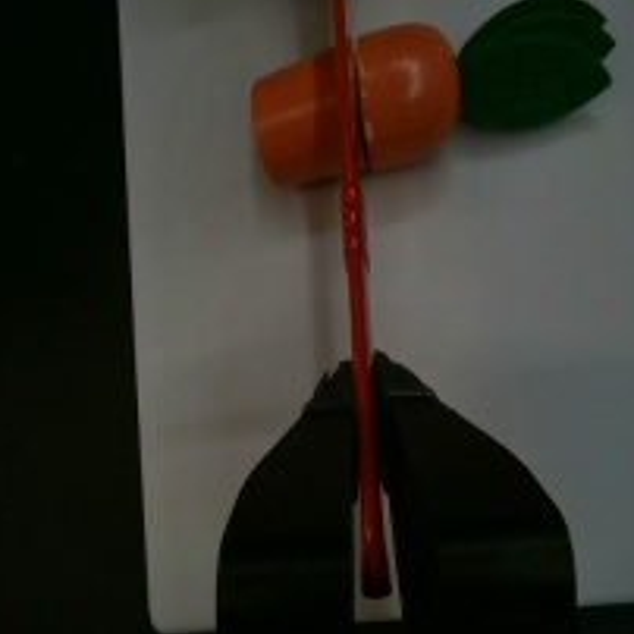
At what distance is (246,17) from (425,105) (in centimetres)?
10.4

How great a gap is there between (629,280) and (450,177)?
75mm

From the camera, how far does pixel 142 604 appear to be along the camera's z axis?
219 mm

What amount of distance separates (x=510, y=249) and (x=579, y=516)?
8.1 cm

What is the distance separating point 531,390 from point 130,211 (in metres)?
0.190

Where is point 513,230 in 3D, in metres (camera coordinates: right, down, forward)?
(0.078, -0.026, 0.194)

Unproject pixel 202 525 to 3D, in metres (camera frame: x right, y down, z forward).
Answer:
(-0.050, 0.068, 0.215)

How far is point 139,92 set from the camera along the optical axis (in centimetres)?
24.8

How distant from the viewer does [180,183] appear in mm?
236

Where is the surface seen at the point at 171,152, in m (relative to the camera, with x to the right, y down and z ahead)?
(-0.069, -0.058, 0.240)

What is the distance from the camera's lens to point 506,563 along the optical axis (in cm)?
6.9

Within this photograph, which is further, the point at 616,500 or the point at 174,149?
the point at 174,149

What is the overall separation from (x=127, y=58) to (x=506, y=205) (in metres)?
0.190

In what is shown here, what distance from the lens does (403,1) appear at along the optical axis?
21.7cm

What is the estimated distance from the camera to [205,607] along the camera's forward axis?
21.0 cm

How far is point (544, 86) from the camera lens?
0.183 meters

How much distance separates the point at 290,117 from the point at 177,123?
0.076 m

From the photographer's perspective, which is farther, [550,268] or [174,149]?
[174,149]

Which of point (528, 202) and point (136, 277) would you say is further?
point (136, 277)

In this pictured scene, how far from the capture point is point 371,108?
181 mm

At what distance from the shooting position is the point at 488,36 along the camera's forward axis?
0.596ft
